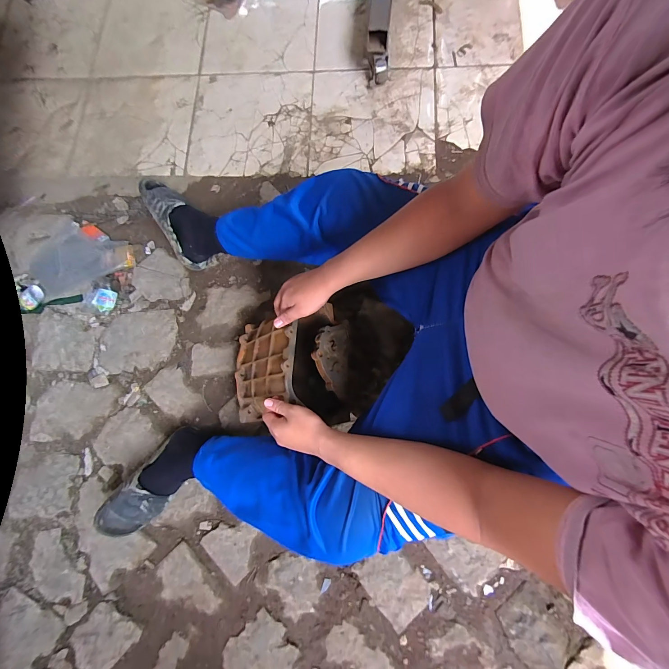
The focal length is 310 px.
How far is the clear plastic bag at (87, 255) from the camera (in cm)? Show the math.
Endpoints: (34, 280), (126, 241)
Physical size ≈ 30.7 cm
Size in pixels = √((126 − 34)² + (280 − 241)²) = 100 px
Depth = focal length × physical size / size in pixels = 310 × 30.7 / 100 = 95.2 cm
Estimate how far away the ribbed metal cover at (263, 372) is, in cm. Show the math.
Endpoints: (250, 324), (253, 423)
Physical size ≈ 22.4 cm
Size in pixels = √((253 − 250)² + (423 − 324)²) = 99 px
Depth = focal length × physical size / size in pixels = 310 × 22.4 / 99 = 70.1 cm
